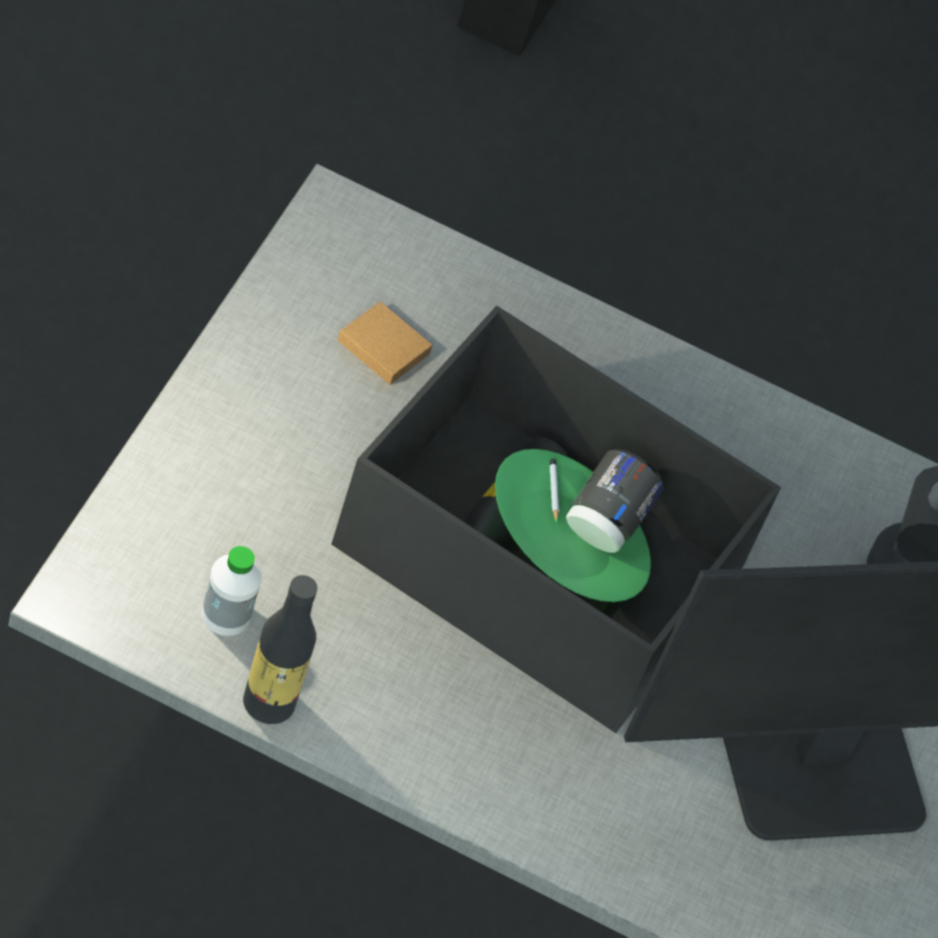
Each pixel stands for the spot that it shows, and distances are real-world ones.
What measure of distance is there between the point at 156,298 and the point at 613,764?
59.37 inches

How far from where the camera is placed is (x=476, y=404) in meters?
4.051

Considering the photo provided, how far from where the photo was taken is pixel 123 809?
14.709ft

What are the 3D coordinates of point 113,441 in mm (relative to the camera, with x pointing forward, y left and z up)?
(4844, 516, 40)

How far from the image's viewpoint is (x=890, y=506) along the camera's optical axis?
4.096 meters

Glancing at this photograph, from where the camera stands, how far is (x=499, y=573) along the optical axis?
12.276ft

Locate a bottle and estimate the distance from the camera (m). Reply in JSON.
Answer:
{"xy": [232, 592], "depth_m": 3.714}

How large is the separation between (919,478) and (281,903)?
1.087 meters

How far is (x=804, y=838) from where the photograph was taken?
3777 mm

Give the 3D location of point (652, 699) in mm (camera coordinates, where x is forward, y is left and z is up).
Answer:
(3619, -199, -250)

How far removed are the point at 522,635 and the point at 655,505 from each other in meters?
0.295

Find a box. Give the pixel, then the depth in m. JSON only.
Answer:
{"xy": [385, 342], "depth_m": 4.056}

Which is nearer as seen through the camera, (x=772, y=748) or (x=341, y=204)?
(x=772, y=748)

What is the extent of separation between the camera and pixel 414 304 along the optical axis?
412.9 cm

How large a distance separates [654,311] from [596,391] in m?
1.309

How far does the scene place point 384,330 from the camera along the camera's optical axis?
406.7 centimetres

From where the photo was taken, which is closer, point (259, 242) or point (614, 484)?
point (614, 484)

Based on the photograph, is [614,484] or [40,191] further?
[40,191]

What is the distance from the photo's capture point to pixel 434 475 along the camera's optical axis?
397.4cm
